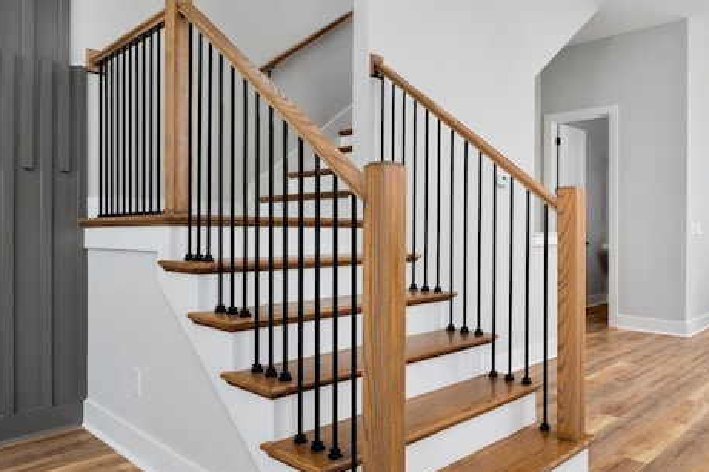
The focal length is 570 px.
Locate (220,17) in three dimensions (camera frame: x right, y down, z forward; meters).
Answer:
(-0.89, -1.47, 3.90)

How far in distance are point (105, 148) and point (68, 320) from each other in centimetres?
90

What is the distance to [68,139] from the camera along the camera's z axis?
9.73ft

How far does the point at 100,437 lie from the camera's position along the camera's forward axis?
2.87 m

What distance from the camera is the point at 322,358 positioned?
7.15 ft

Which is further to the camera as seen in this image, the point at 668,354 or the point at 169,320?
the point at 668,354

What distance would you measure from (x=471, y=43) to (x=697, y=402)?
8.59 feet

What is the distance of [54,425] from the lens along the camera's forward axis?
2951mm

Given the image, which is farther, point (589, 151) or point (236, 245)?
point (589, 151)

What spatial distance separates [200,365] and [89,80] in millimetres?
1740

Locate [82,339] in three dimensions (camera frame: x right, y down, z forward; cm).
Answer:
(-140, 53, 302)

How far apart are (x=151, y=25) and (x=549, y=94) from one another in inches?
185

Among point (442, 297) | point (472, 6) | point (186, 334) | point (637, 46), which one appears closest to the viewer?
point (186, 334)

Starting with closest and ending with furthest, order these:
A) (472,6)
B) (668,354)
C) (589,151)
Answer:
(472,6) → (668,354) → (589,151)

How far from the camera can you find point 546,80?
6.17 m

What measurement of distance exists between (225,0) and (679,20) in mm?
4212

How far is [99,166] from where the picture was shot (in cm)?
306

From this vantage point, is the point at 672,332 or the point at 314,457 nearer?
the point at 314,457

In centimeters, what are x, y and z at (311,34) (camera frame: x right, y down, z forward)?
(-33, -157, 448)

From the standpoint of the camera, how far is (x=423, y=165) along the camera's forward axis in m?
3.43

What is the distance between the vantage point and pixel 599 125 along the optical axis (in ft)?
24.7

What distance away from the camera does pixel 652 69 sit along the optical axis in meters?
5.44

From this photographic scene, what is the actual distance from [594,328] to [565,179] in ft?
5.47
